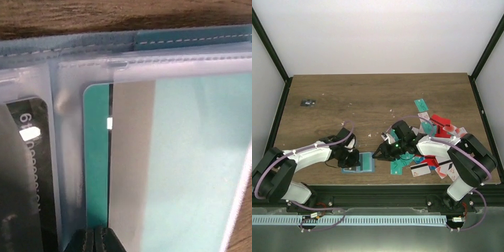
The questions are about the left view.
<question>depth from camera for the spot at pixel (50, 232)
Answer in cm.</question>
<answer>Approx. 7.3 centimetres</answer>
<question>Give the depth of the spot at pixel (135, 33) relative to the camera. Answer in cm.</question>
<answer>Approx. 7.9 centimetres</answer>
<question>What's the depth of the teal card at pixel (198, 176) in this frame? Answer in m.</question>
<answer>Approx. 0.094 metres</answer>
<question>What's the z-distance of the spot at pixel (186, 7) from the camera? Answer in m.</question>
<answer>Approx. 0.090 metres</answer>
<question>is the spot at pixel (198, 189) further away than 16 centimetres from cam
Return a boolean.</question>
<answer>False</answer>
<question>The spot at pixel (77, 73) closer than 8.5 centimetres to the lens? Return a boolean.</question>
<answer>True</answer>
